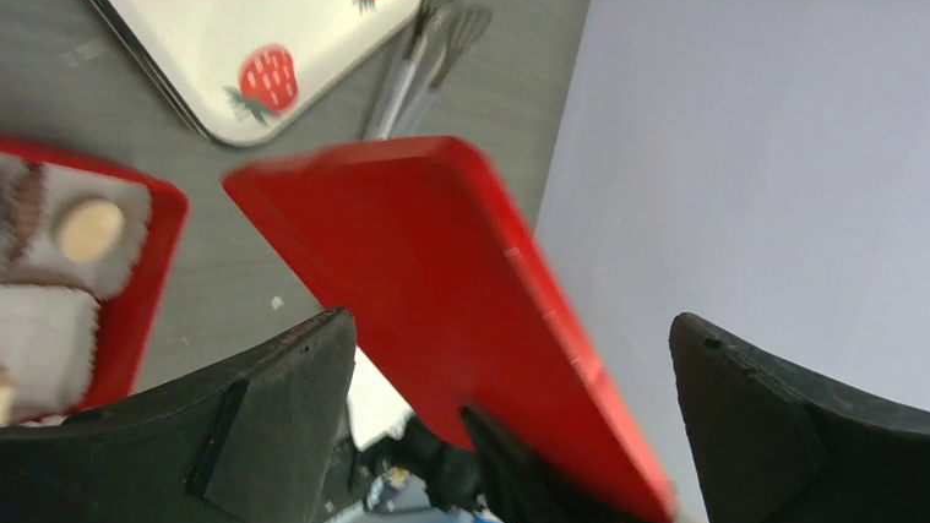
Give the horizontal offset in the image from the fingertips to the tray at <246, 27>. [meters] Reply in plain English. Answer: It's 0.194 metres left.
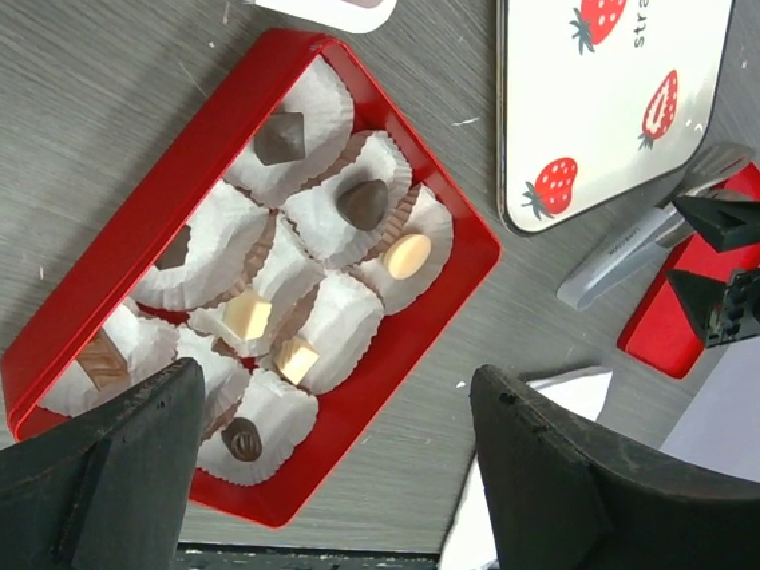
Give the horizontal offset in the image from the fingertips to the chocolate at <363, 201>. [meters] Reply in plain English. Answer: It's 0.014 metres right.
